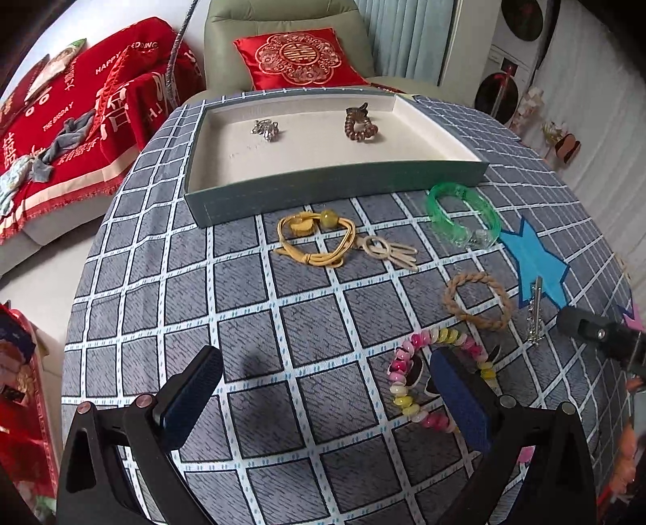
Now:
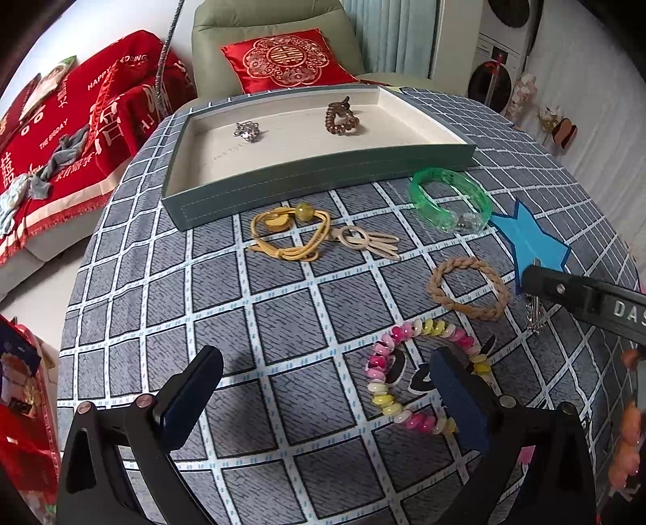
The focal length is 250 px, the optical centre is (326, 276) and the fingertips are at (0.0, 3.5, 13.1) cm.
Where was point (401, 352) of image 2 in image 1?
[419, 358]
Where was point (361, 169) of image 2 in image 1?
[381, 180]
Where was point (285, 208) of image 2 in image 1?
[309, 213]
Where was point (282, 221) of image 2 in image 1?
[307, 226]
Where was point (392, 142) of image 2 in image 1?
[411, 155]
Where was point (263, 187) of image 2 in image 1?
[288, 191]
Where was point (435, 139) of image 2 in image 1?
[450, 153]
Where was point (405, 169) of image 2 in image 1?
[422, 182]
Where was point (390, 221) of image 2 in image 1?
[408, 232]
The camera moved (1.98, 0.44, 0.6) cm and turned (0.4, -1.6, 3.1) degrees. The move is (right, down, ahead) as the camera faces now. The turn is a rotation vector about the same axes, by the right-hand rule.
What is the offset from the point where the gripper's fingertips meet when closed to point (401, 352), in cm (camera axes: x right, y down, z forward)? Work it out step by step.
In image 1: (419, 358)
Lens distortion: too large to triangulate
Estimated depth ≈ 12.3 cm
Right of the camera ≈ 4.0 cm
Down from the camera ≈ 4.0 cm
From the fingertips = (right, down, depth) - fingertips = (4.0, 4.0, 12.3) - (0.0, 3.5, 13.1) = (4.0, 0.5, -0.8) cm
Between the fingers? maybe
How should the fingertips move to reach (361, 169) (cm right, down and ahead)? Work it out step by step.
In image 1: (381, 180)
Lens distortion: too large to triangulate
Estimated depth ≈ 18.5 cm
Right of the camera ≈ 2.8 cm
Down from the camera ≈ -8.5 cm
From the fingertips = (right, down, depth) - fingertips = (2.8, -8.5, 18.5) - (0.0, 3.5, 13.1) = (2.8, -12.0, 5.4) cm
Between the fingers? no
